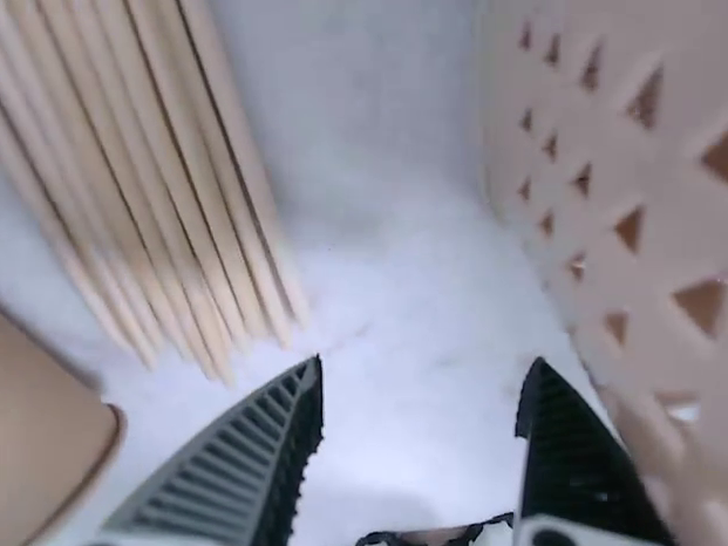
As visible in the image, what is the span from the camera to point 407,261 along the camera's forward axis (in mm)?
158

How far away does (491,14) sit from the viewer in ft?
0.364

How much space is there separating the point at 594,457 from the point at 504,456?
0.131 meters

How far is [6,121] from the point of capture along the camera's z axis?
12.2 cm

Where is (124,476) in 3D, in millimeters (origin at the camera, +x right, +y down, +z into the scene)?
(-97, 82, 214)

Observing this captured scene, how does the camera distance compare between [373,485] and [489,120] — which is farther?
[373,485]

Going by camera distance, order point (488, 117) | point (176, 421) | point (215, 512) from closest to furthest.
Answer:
point (215, 512) → point (488, 117) → point (176, 421)

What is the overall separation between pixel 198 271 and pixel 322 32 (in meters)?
0.073

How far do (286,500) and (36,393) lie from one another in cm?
7.9

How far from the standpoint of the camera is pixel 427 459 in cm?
21.6

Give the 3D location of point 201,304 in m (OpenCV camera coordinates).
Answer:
(-0.048, 0.009, 0.157)

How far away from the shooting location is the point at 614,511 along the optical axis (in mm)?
80

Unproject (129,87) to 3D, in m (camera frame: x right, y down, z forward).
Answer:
(-0.053, -0.042, 0.120)

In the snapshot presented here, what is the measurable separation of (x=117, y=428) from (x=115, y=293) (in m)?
0.043

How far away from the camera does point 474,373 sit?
18.9cm

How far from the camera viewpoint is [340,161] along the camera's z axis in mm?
136

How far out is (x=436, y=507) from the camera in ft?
0.767

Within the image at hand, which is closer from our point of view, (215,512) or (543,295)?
(215,512)

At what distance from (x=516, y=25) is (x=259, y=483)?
92 millimetres

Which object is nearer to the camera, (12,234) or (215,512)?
(215,512)

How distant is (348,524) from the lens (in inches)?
9.39

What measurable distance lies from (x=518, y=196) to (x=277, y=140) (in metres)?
0.059

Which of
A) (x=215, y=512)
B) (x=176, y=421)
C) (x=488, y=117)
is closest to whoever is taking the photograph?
(x=215, y=512)
